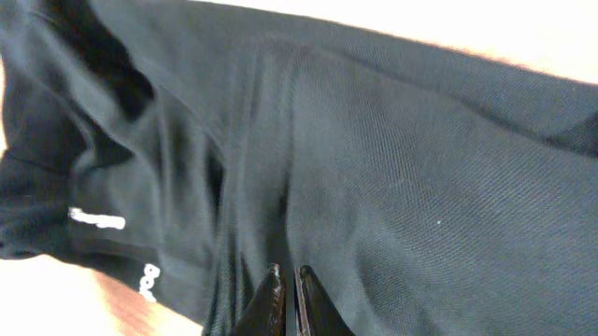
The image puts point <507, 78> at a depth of 11 centimetres.
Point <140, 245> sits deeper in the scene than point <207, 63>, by 5 centimetres.
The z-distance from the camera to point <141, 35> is 15 centimetres.
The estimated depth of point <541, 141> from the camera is 10 centimetres.
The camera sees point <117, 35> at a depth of 15 centimetres.
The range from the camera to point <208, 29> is 14 centimetres.
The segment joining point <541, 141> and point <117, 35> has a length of 19 centimetres.
